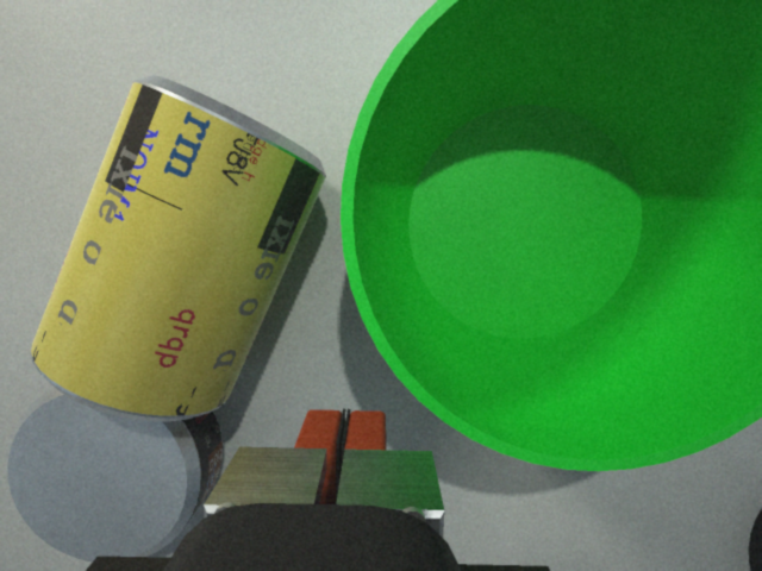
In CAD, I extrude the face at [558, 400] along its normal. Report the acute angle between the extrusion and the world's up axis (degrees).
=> 77 deg
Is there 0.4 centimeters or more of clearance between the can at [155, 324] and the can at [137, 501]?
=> yes
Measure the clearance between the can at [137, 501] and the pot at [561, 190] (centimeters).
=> 10.0 centimeters
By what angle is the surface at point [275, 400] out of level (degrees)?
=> 0 deg
